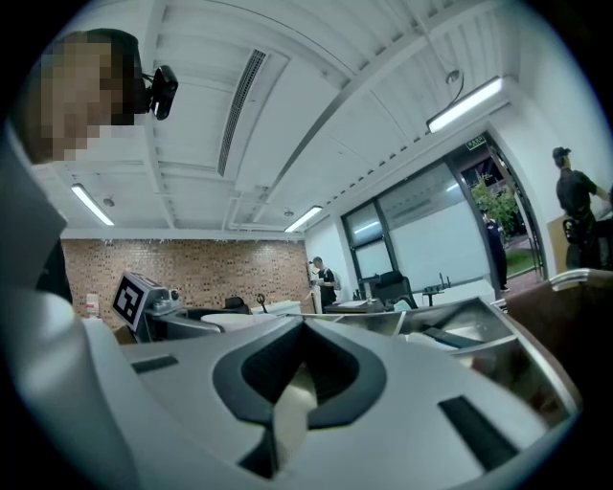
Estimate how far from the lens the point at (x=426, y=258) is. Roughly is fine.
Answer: 7 feet.
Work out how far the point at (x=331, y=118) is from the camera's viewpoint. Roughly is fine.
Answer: 4 feet.
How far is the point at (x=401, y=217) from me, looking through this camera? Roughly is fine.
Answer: 8 feet.
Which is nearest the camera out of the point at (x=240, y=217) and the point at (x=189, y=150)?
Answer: The point at (x=189, y=150).
